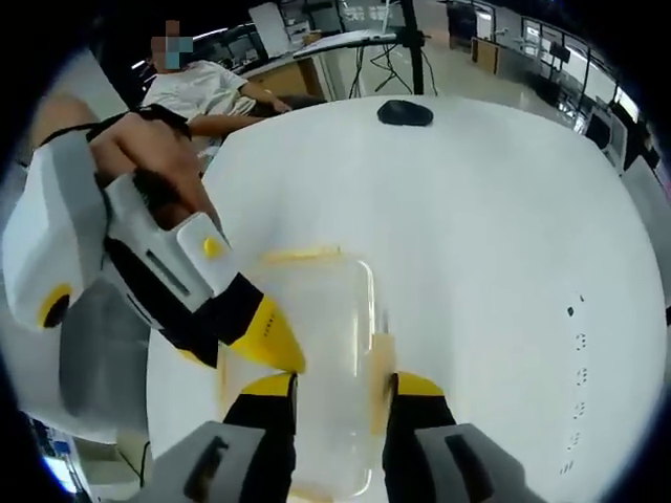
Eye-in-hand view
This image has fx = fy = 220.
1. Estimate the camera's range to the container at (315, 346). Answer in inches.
8in
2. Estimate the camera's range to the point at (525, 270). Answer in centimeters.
18cm
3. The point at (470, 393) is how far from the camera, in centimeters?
15cm
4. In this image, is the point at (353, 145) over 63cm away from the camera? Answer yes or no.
No
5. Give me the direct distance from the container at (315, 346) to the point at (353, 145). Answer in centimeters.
30cm
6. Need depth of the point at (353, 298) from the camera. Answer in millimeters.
213mm
